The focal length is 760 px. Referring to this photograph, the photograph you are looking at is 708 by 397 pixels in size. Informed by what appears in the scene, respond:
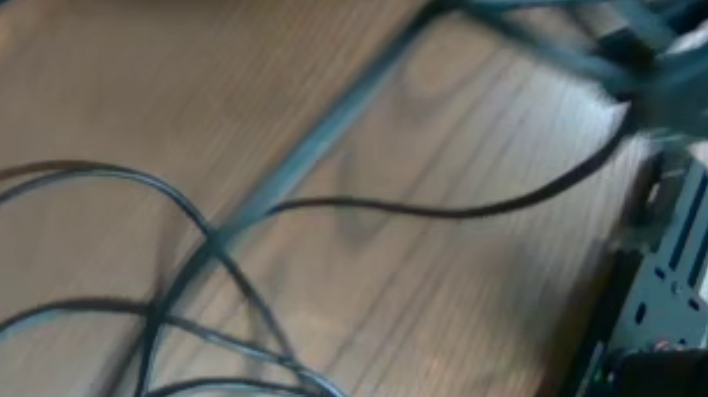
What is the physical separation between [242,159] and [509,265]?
0.195 m

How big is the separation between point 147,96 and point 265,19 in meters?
0.094

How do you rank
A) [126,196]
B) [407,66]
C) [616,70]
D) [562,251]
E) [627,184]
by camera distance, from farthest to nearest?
[627,184] → [562,251] → [407,66] → [126,196] → [616,70]

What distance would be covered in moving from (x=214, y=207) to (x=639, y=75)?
0.266 meters

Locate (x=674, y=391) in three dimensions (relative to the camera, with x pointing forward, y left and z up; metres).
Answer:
(0.450, -0.173, -0.108)

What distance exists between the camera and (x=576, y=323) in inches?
20.99

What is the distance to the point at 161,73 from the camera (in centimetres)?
41.3

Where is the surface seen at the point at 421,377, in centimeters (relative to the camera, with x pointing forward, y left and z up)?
(45.7, -3.8, -10.6)

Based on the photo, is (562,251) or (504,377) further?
(562,251)

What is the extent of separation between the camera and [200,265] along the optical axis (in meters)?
0.398

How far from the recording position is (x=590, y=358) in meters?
0.497

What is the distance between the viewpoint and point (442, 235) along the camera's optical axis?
0.491m

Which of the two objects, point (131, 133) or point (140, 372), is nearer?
point (140, 372)

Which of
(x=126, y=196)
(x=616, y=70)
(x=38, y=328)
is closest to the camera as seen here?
(x=616, y=70)

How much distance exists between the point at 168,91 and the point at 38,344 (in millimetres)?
156

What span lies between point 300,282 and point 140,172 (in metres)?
0.110

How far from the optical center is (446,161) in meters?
0.506

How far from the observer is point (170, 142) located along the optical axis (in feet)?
1.332

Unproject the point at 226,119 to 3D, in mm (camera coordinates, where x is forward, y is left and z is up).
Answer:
(428, 74, 45)

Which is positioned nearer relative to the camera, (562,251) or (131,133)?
(131,133)

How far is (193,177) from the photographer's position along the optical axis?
40.8 centimetres

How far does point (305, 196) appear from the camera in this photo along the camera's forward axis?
1.456ft

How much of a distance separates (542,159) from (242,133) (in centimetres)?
22.4
